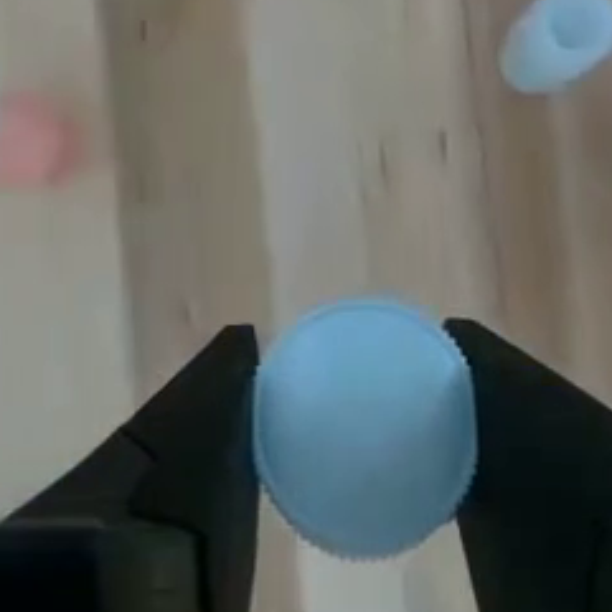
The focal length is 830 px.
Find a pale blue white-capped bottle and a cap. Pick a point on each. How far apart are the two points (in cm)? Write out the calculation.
Pale blue white-capped bottle: at (364, 422), depth ≈ 8.6 cm
Cap: at (364, 366), depth ≈ 8.7 cm
Difference in the image plane ≈ 0.6 cm
Depth difference = 8.7 - 8.6 = 0.1 cm
Total distance = √(difference in the image plane² + depth difference²) = √(0.6² + 0.1²) = 0.6 cm
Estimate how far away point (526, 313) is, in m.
0.36
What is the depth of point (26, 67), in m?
0.22
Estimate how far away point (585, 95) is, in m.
0.36
